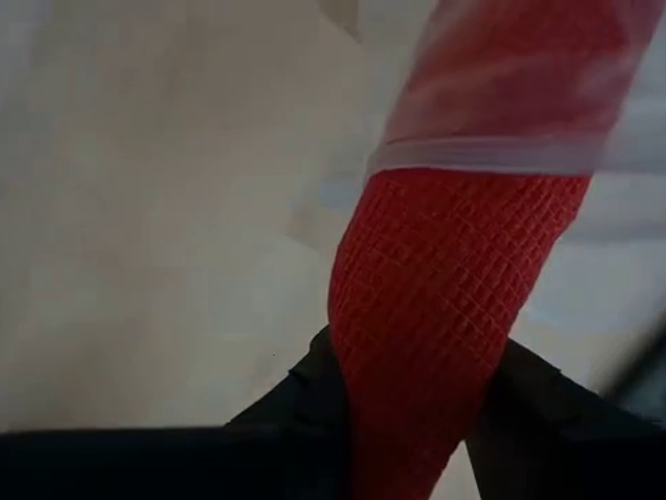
the bandage near [454, 278] distance to camera: 71 millimetres
3D distance between point [82, 309] and point [432, 131]: 216 millimetres
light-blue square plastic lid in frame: No
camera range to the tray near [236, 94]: No tray in this image
